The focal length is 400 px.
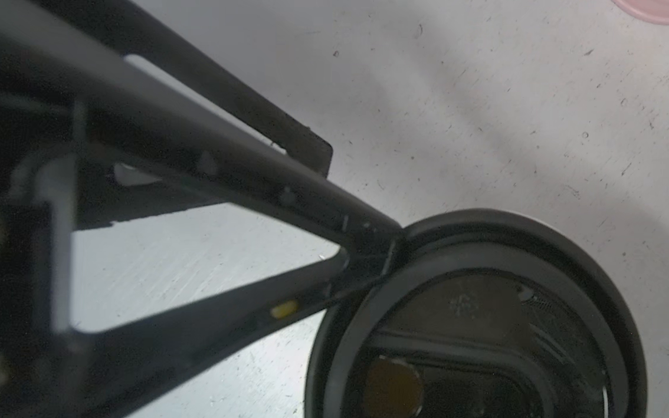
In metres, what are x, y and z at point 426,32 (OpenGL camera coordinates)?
(0.055, 0.097, -0.230)

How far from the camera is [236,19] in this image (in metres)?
0.264

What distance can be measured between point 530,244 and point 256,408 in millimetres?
182

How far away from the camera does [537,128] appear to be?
0.203m

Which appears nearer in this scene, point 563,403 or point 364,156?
point 563,403

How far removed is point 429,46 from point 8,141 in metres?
0.203

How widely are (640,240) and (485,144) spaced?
0.326 feet

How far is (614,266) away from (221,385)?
0.217 meters

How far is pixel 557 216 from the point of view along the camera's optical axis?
0.193 metres

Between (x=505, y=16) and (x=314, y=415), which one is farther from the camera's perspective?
(x=505, y=16)

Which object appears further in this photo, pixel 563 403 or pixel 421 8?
pixel 421 8

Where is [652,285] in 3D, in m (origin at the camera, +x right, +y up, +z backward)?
(0.168, -0.038, -0.173)

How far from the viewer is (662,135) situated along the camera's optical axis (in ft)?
0.598

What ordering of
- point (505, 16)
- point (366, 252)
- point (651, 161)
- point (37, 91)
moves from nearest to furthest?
1. point (37, 91)
2. point (366, 252)
3. point (651, 161)
4. point (505, 16)

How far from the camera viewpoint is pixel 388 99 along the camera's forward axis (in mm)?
230

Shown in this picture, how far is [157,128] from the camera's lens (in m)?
0.075

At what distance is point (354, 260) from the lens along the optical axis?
4.05 inches

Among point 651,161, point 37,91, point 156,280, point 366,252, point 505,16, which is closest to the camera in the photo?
point 37,91

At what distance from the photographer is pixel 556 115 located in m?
0.201

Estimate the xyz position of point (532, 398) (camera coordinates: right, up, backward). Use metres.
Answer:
(0.044, -0.041, -0.080)

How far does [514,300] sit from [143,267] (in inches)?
8.55

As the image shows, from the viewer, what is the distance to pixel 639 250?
17.8cm

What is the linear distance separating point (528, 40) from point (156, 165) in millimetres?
212
